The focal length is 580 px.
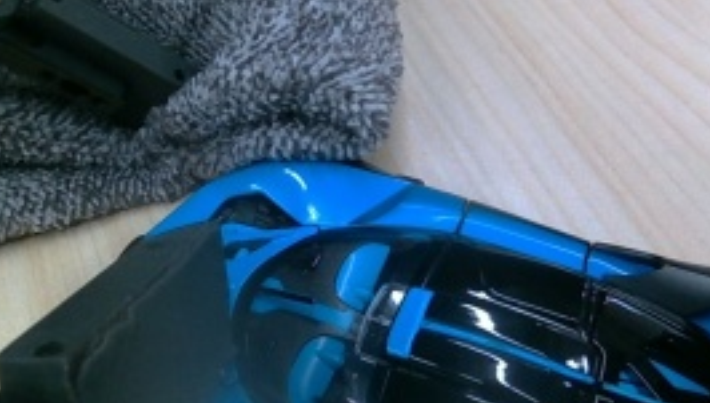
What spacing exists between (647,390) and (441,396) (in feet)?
0.098

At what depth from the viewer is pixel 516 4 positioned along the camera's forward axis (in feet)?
0.570

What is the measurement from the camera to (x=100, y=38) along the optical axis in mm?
125

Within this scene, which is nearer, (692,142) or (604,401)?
(604,401)

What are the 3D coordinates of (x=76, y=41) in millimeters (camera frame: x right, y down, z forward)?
(-55, -32, 125)

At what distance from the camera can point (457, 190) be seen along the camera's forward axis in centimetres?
14.0

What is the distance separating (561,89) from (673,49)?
0.038 m

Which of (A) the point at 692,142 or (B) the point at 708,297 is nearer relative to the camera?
(B) the point at 708,297

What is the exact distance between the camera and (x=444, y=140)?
149 mm

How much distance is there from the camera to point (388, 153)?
0.488 ft

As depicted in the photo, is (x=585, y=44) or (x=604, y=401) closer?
(x=604, y=401)

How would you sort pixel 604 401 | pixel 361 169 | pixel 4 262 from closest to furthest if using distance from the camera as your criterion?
1. pixel 604 401
2. pixel 361 169
3. pixel 4 262

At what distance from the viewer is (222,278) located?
84mm

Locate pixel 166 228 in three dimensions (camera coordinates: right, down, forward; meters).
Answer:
(-0.034, 0.005, 0.112)

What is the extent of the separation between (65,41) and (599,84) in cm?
12.8

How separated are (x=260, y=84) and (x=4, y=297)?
0.075m

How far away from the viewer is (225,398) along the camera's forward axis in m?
0.088

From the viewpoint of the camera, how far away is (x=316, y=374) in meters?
0.091

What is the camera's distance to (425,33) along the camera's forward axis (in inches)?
6.74

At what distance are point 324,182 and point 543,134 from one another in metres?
0.064

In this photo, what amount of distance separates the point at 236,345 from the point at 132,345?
0.087 ft

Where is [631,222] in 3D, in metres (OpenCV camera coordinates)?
(0.065, 0.005, 0.129)

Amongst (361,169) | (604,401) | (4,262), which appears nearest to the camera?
(604,401)
